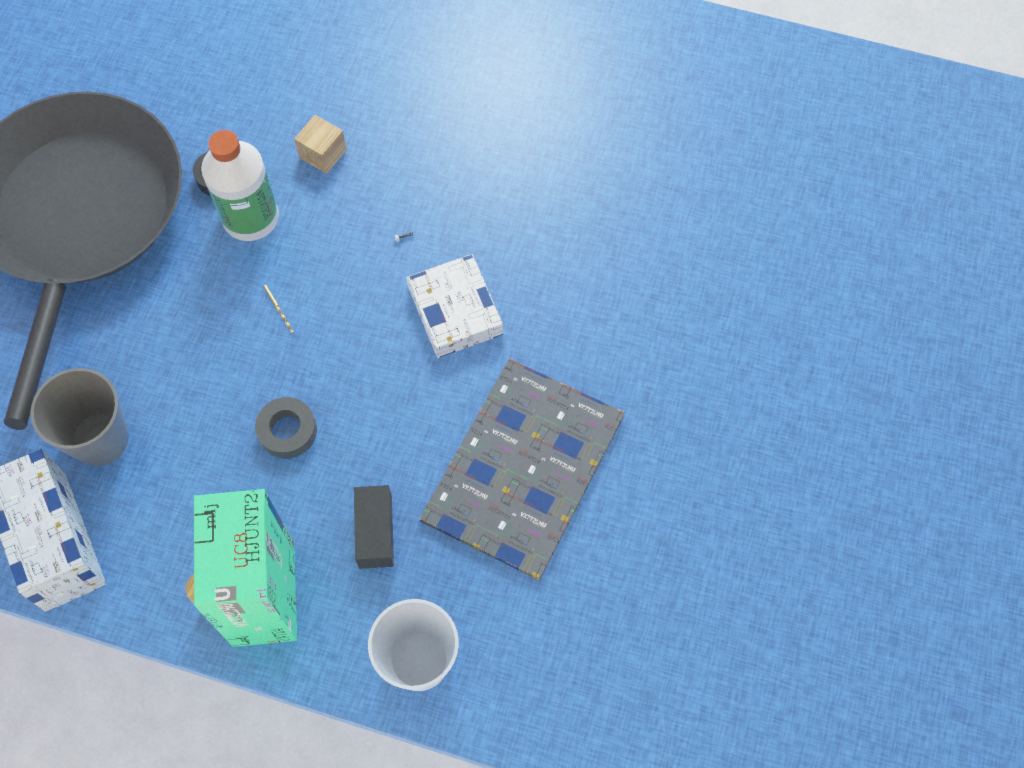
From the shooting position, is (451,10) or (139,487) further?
(451,10)

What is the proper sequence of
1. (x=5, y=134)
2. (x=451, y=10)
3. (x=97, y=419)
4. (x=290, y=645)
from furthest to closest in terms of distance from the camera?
(x=451, y=10) > (x=5, y=134) > (x=97, y=419) > (x=290, y=645)

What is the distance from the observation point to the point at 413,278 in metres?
1.423

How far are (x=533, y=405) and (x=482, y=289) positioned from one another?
0.137 meters

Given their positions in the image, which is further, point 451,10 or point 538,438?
point 451,10

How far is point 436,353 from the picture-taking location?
1.404m

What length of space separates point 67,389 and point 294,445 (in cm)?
23.1

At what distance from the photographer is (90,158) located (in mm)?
1512

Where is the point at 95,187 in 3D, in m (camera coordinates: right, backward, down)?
(-0.463, -1.497, -0.218)

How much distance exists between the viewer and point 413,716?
127.1 cm

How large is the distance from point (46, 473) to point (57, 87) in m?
0.510

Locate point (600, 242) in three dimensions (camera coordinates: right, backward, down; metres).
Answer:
(0.096, -1.469, -0.154)

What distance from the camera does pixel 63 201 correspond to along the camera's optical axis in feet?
4.889

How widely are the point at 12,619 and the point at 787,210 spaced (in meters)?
1.335

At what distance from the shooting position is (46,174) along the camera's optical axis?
150.4cm

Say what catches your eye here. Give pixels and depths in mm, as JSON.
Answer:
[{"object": "cube", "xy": [320, 144], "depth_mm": 1476}, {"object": "cup", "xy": [81, 416], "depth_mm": 1382}]

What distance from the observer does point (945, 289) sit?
4.733 feet

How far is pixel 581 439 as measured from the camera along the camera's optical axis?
4.485 ft
